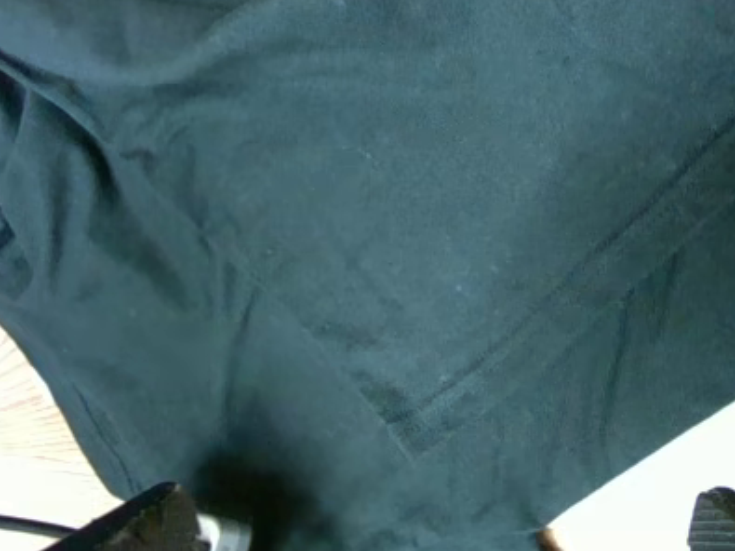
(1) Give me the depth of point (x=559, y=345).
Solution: Estimated at 23.7 cm.
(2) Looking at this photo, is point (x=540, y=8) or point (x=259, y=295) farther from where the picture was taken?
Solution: Point (x=259, y=295) is deeper.
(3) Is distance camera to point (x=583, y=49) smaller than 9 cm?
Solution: No
